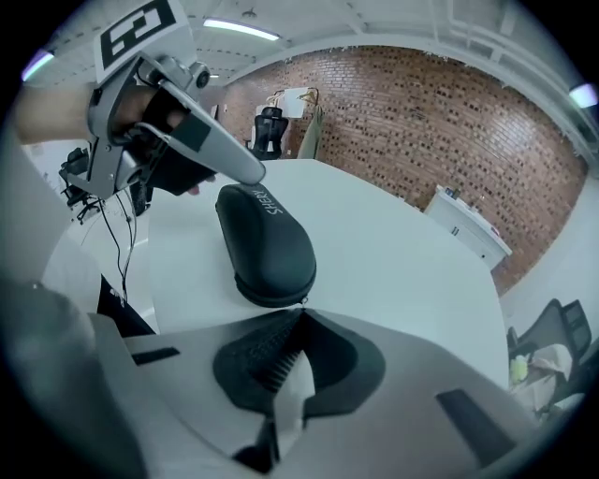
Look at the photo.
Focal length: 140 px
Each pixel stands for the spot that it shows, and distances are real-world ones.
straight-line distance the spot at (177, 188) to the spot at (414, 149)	2141 millimeters
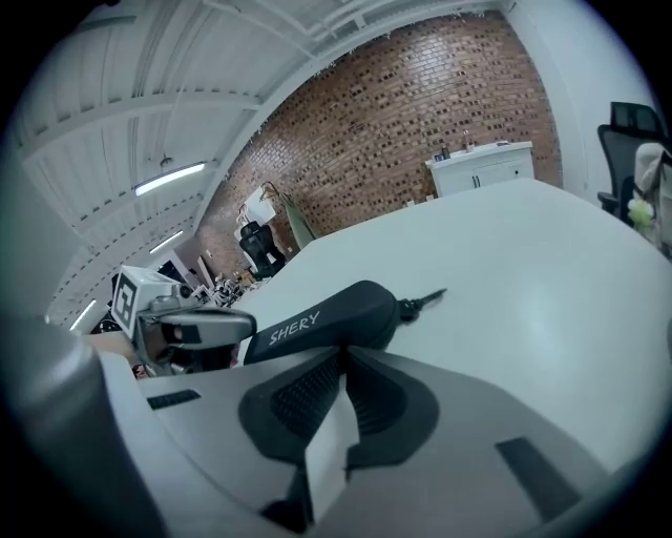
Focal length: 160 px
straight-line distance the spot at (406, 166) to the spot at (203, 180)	4168 millimeters
